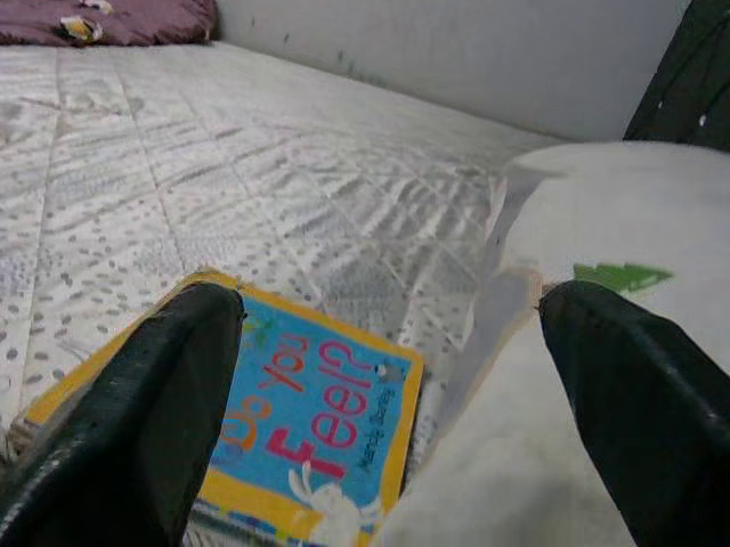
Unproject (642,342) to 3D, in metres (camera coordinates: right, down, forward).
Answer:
(0.043, 0.011, 0.072)

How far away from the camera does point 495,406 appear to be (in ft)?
0.620

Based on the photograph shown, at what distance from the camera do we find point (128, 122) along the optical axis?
65.3cm

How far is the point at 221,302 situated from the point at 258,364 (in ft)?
0.731

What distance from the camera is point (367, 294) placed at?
0.413m

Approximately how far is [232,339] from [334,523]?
6.71 inches

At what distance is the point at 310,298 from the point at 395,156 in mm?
465

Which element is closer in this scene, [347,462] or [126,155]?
[347,462]

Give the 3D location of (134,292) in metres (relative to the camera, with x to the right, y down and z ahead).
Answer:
(-0.167, 0.017, 0.338)

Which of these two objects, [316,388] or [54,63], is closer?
[316,388]

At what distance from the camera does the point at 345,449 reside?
0.866 feet

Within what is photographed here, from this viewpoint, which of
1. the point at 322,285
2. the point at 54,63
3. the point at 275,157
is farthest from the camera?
the point at 54,63

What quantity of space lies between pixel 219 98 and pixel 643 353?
3.017 ft

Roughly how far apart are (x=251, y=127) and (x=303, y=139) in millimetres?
87

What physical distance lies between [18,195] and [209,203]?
16.3 centimetres

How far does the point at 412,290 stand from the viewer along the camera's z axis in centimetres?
43.8

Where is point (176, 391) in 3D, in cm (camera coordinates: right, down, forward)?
(-2.7, 1.7, 6.6)

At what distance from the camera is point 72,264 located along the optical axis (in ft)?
1.146

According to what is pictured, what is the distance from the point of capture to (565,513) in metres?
0.157

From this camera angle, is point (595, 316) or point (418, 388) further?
point (418, 388)

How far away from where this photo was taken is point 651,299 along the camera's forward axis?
8.35 inches

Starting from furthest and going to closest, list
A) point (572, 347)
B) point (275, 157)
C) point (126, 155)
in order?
point (275, 157) > point (126, 155) > point (572, 347)

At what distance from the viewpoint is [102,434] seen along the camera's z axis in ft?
0.177
